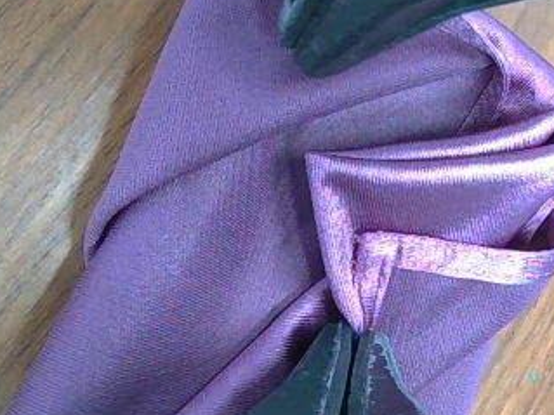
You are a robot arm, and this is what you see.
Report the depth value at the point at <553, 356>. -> Approx. 18.4 cm.
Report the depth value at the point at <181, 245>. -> Approx. 13.5 cm.
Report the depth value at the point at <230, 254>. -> Approx. 14.0 cm.
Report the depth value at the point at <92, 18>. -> Approx. 14.0 cm.
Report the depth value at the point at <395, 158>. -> Approx. 14.0 cm.
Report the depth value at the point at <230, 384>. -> Approx. 13.8 cm.
